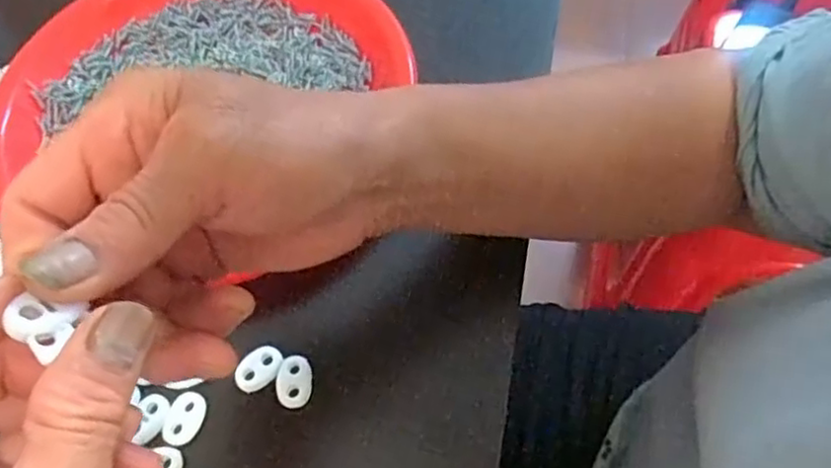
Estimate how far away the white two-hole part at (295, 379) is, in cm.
29.9
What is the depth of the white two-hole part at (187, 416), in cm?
29.4
